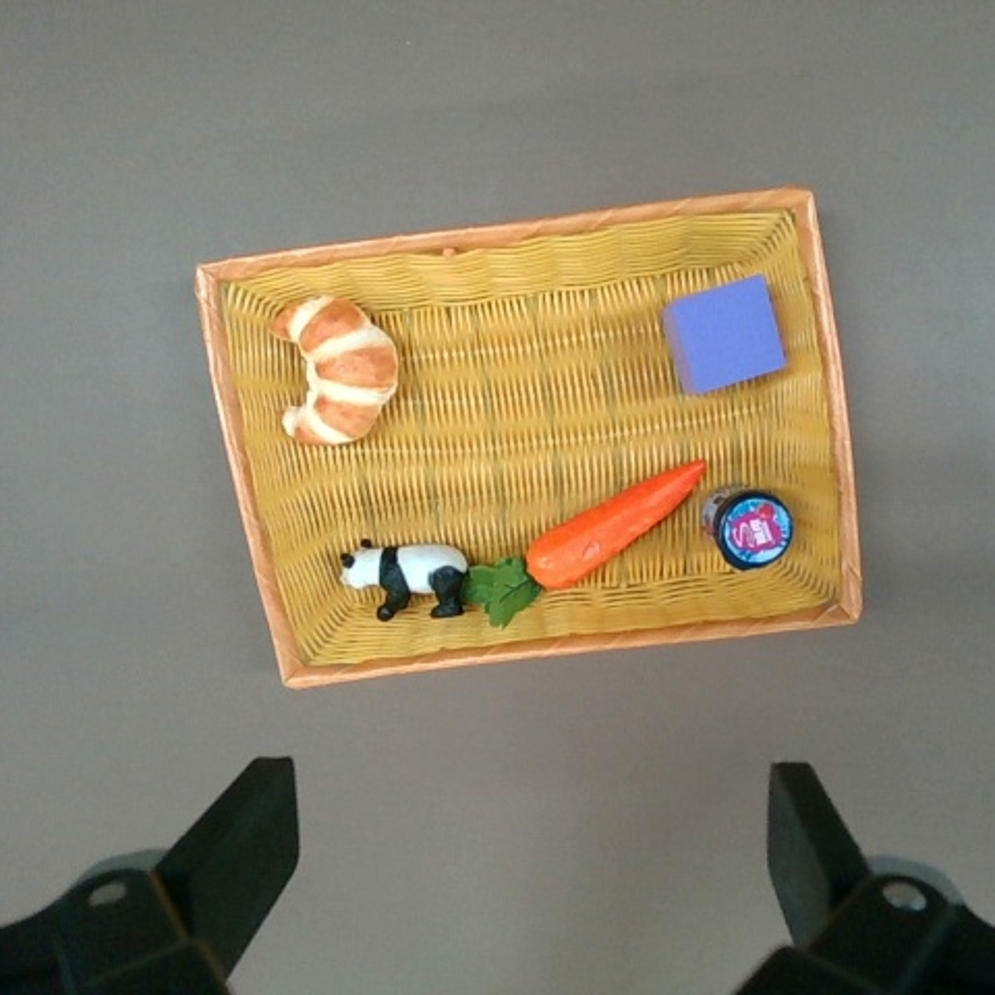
How far does the TCP still need to travel forward to reach the level of the basket near [537, 403]? [centimeters] Format: JSON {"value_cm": 42.2}
Tell me how much farther the gripper must advance to line up with the croissant near [349, 353]. [centimeters] Format: JSON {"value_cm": 37.1}
Does the croissant near [349, 353] appear on the left or right relative to the tool tip? Format: JSON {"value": "left"}
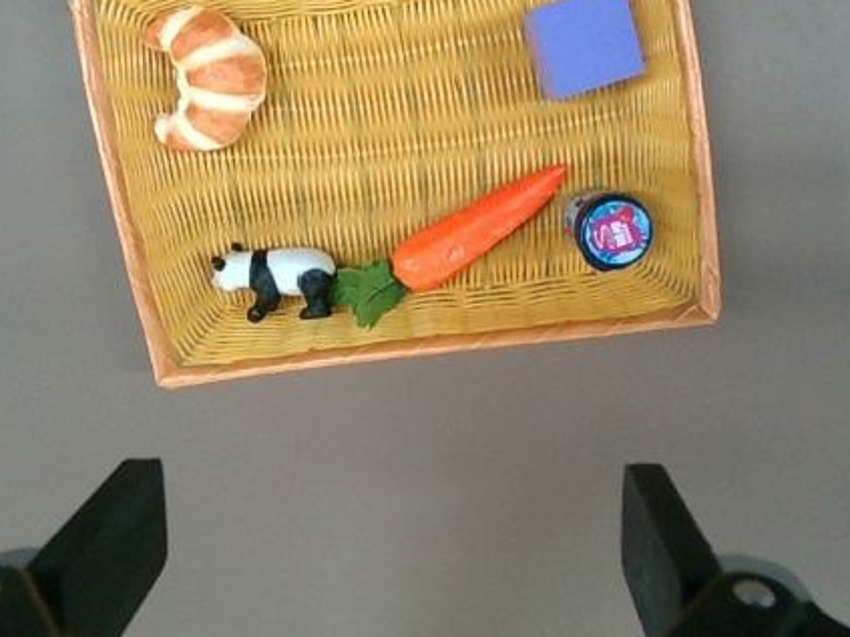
How far does the TCP still need to travel forward to reach the level of the basket near [406, 107]? [centimeters] Format: JSON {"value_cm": 41.8}
Tell me how much farther the gripper must advance to line up with the croissant near [220, 65]. [centimeters] Format: JSON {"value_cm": 37.0}
Does the croissant near [220, 65] appear on the left or right relative to the tool tip? Format: JSON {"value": "left"}
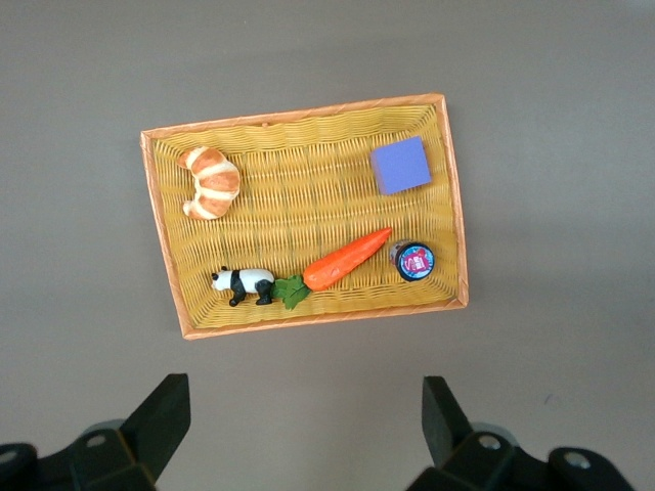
How far does the TCP still need to travel forward to reach the level of the croissant near [217, 178]? [centimeters] Format: JSON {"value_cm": 37.3}
Tell me how much farther the gripper must advance to line up with the basket near [310, 198]. [centimeters] Format: JSON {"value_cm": 42.3}
Does the croissant near [217, 178] appear on the left or right relative to the tool tip? Format: JSON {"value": "left"}
